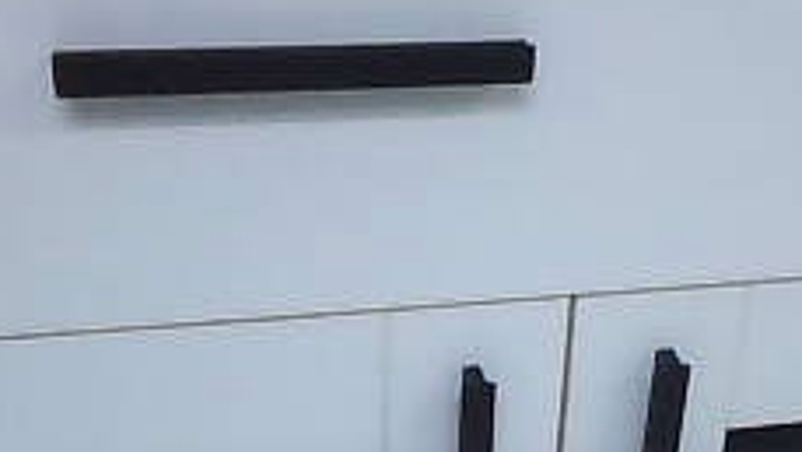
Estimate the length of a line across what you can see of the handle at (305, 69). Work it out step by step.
Physical span ≈ 14.8 cm
Opposite edges: (54, 75), (533, 64)
Span in the image = √((533 − 54)² + (75 − 64)²) = 479 px
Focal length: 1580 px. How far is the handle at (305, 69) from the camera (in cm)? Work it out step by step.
Distance = focal length × physical span / span in the image = 1580 × 14.8 / 479 = 48.8 cm
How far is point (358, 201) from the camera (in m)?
0.543
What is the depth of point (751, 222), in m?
0.590
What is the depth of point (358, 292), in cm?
56.3
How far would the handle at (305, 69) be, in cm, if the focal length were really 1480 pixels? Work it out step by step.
Distance = focal length × physical span / span in the image = 1480 × 14.8 / 479 = 45.7 cm
